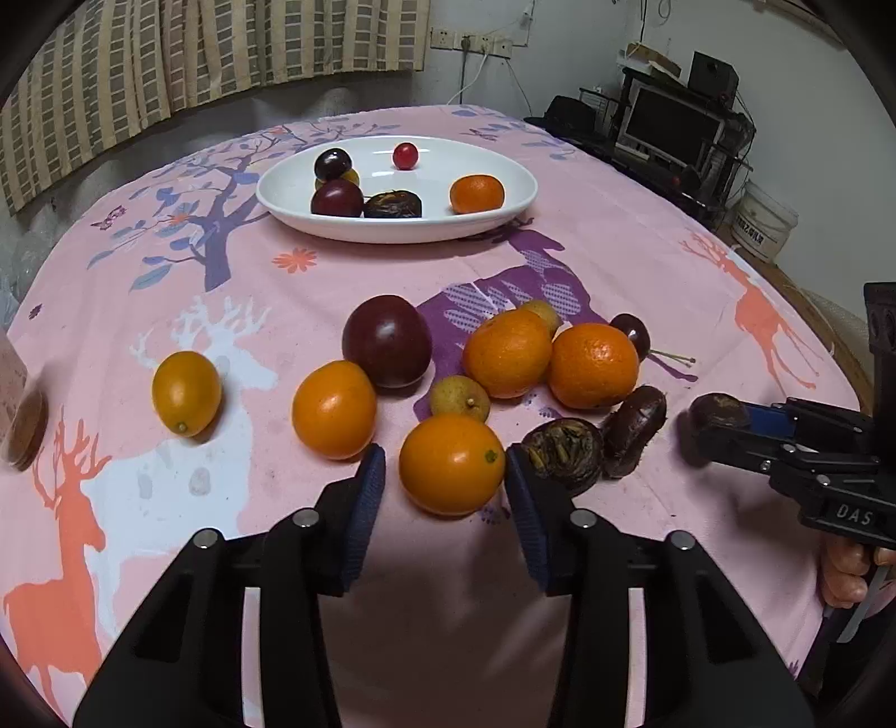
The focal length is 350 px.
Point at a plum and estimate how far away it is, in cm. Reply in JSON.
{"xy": [388, 340], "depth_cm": 14.0}
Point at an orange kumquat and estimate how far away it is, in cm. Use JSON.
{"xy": [451, 465], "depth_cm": 10.5}
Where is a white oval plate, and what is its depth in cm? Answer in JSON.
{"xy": [504, 216], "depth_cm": 22.3}
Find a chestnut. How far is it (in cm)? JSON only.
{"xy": [717, 412], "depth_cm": 12.8}
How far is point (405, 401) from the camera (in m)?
0.159
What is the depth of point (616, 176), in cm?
40.7
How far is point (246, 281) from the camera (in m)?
0.200
